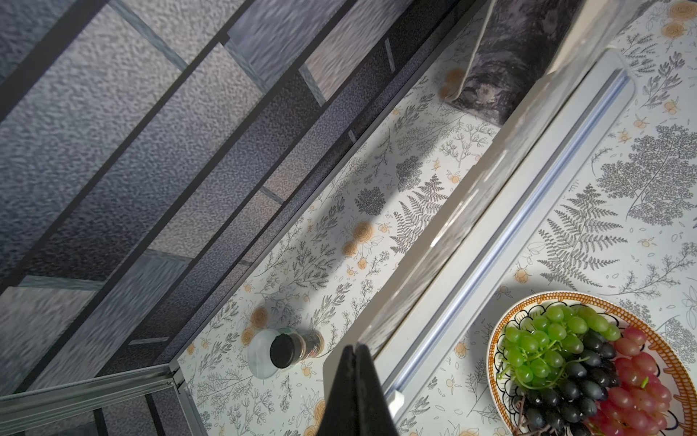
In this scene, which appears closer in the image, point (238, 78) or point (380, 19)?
point (238, 78)

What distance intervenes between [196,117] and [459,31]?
0.563m

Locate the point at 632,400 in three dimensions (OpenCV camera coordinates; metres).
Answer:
(0.309, 0.190, 0.269)

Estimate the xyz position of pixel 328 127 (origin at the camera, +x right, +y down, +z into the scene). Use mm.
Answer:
(-47, -168, 494)

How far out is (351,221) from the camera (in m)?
0.491

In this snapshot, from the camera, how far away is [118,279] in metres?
0.362

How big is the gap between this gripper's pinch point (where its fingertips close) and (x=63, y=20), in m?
0.338

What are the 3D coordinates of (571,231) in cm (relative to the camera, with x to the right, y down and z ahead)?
(33.3, 2.2, 37.1)

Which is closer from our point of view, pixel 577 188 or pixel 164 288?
pixel 577 188

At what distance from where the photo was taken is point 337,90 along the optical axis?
18.12 inches

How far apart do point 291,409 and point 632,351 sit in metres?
0.480

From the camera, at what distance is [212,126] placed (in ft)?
1.113

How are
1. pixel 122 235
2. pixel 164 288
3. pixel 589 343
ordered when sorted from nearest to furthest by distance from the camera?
pixel 589 343 < pixel 122 235 < pixel 164 288

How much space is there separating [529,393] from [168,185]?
1.773 feet

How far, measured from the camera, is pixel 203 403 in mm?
475

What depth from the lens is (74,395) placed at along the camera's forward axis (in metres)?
0.400

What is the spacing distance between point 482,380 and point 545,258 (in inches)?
7.61

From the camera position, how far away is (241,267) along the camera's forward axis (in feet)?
1.770

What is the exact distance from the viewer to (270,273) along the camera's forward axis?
0.514 m

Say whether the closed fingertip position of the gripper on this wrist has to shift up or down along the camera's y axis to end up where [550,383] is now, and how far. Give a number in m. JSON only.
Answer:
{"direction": "down", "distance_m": 0.142}

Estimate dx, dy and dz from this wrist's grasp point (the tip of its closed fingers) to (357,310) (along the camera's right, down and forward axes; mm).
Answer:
(9, 106, 341)

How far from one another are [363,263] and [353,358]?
14.81 inches

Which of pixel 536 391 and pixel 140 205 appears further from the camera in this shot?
pixel 140 205

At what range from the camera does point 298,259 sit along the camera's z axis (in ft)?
1.651

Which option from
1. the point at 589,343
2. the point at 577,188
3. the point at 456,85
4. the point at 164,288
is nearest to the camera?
the point at 589,343

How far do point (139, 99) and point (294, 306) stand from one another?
1.220 ft

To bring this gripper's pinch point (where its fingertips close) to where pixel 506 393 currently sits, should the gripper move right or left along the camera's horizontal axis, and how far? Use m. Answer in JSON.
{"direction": "right", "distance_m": 0.204}
